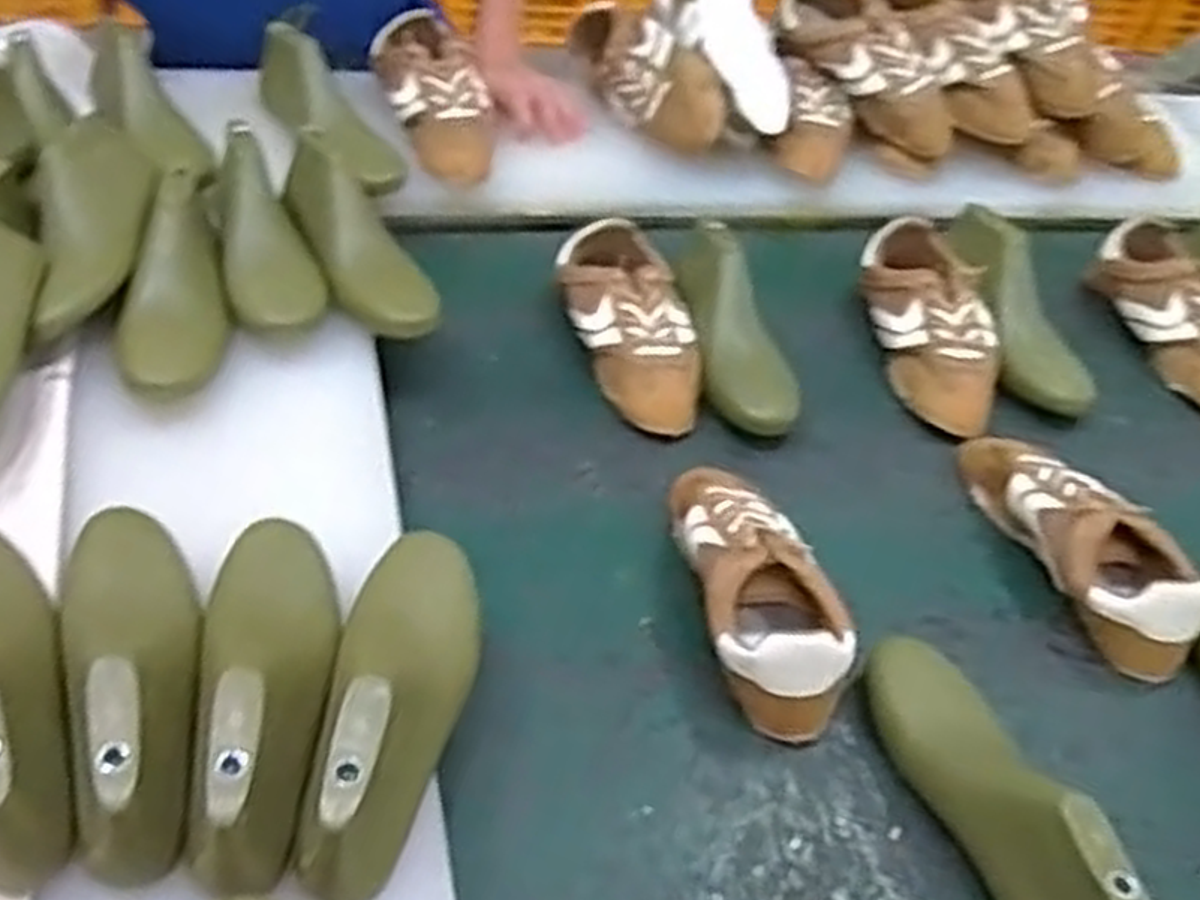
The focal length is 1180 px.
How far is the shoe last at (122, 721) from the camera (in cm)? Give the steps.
Endpoints: (129, 507), (129, 886)
Real span ≈ 21.6 cm
Apparent span = 886 - 507 = 379 px
Distance = focal length × real span / apparent span = 1180 × 21.6 / 379 = 67.3 cm
